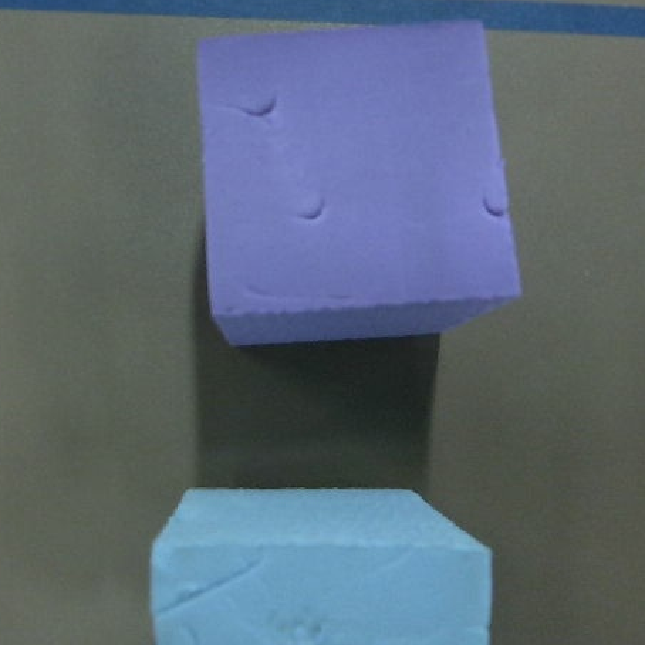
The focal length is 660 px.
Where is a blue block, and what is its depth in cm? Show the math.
Position in the image: (253, 567)
Edge pixels: (152, 567), (490, 567)
Size in the image = 490 − 152 = 338 px
True size ≈ 4.9 cm
Depth = focal length × true size / size in the image = 660 × 4.9 / 338 = 9.6 cm
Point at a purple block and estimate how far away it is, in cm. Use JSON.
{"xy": [357, 188], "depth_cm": 12.0}
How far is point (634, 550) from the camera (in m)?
0.170
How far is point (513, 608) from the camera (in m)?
0.169
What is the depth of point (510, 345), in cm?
17.6
